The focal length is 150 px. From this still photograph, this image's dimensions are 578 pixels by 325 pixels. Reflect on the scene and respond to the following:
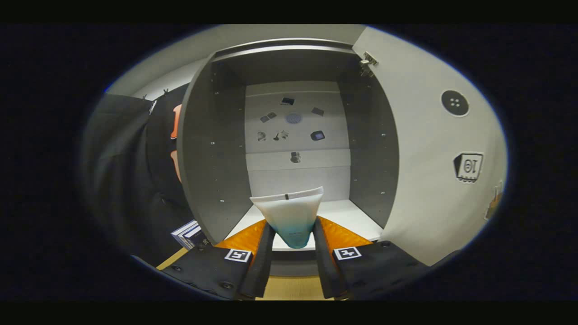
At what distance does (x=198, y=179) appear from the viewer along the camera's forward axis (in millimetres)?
240

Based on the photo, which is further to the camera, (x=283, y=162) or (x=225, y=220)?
(x=283, y=162)

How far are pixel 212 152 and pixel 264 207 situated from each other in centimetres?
25.7

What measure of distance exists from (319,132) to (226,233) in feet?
1.514

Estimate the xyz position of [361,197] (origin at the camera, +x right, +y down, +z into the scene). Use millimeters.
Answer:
(213, 102, 416)

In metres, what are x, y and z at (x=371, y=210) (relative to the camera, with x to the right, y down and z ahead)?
(0.218, 0.132, 0.353)

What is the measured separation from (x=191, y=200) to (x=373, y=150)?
0.418 m

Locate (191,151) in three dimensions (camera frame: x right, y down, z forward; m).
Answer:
(-0.185, -0.035, 0.223)

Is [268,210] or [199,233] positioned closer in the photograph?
[268,210]

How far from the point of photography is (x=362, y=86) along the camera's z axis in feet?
1.007

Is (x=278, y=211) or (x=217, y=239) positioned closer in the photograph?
(x=278, y=211)

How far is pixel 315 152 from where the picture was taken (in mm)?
508

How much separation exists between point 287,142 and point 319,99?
0.223 metres

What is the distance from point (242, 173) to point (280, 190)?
0.503 feet

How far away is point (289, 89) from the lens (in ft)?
1.614

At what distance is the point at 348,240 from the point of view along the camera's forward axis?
0.310ft

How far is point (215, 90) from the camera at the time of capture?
0.290 metres

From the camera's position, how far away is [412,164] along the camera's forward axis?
0.186 metres

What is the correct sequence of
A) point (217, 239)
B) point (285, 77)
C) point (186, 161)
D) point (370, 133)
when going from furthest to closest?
point (285, 77), point (370, 133), point (217, 239), point (186, 161)

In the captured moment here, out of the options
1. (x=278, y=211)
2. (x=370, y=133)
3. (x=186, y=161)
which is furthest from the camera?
(x=370, y=133)

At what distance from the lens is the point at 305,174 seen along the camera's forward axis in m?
0.518

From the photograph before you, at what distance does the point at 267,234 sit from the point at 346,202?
451 mm

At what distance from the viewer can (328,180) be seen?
516 millimetres
